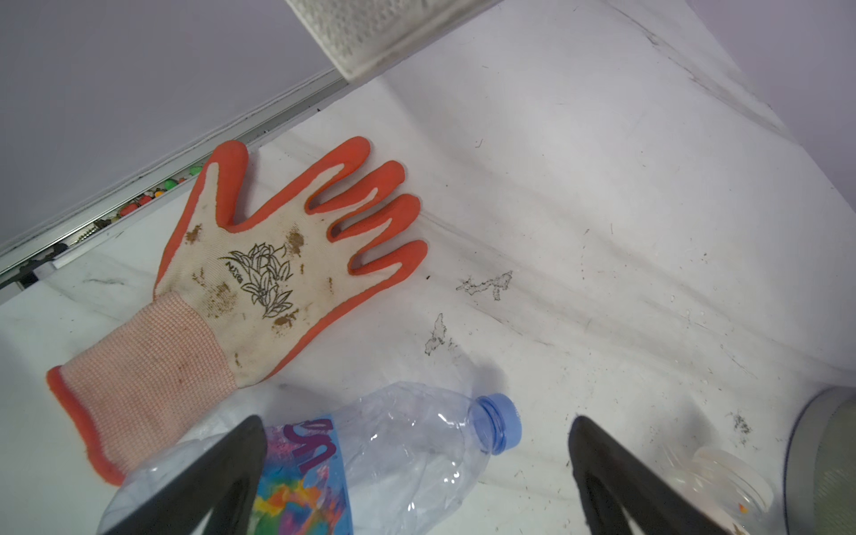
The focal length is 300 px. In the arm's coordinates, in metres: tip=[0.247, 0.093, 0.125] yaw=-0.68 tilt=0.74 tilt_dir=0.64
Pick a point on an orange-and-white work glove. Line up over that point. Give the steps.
Orange-and-white work glove: pixel (259, 269)
Spot straight below the gripper: (378, 388)
Offset right in the picture ≈ -0.075 m
Offset up in the picture ≈ 0.067 m
Picture right, in the arm's axes = (cos(yaw), sin(yaw)) = (cos(-0.68), sin(-0.68)) = (0.778, -0.629)
Picture up, in the arm's axes = (-sin(yaw), cos(yaw)) = (0.629, 0.778)
Move = offset right · picture right + offset up · picture up = -0.075 · (0.778, -0.629) + 0.067 · (0.629, 0.778) = (-0.016, 0.099) m
New position = tip + move = (0.247, 0.093) + (-0.016, 0.099) = (0.231, 0.192) m
Distance to move = √((-0.016)² + 0.099²) = 0.100 m
Lined up before the move (within 0.02 m)? 0.100 ≥ 0.02, so no
